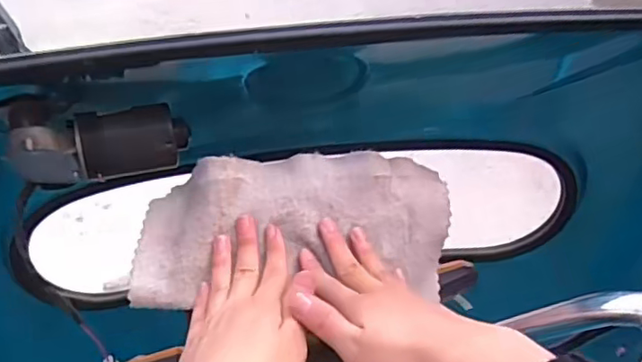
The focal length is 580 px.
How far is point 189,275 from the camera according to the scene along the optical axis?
1.589ft

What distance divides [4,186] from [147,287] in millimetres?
247

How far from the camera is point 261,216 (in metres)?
0.50

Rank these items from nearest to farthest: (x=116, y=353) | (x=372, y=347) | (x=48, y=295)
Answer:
(x=372, y=347)
(x=116, y=353)
(x=48, y=295)

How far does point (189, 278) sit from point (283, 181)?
0.11 meters

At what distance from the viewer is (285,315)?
42.8 centimetres

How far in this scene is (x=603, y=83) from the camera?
2.135ft

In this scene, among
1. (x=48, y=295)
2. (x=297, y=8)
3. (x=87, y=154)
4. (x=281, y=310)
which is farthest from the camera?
(x=297, y=8)

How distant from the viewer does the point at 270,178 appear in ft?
1.67

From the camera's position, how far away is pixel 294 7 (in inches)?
94.30

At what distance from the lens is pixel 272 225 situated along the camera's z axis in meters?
0.50

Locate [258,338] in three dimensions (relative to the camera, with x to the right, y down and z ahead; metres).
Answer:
(-0.043, 0.107, 0.397)

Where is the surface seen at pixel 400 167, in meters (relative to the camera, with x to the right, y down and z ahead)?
(0.074, -0.013, 0.540)

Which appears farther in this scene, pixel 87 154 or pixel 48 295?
pixel 48 295

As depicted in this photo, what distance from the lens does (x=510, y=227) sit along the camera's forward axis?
158.6cm

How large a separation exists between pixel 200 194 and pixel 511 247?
1.527ft

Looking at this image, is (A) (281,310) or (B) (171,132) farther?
(B) (171,132)

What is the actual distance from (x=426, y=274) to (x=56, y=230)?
140.3cm

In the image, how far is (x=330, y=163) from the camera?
524 millimetres

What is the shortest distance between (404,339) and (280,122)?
43.4 cm

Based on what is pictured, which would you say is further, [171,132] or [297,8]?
[297,8]

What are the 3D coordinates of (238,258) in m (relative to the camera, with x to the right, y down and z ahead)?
(-0.069, 0.065, 0.486)

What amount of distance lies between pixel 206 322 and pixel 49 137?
197 millimetres
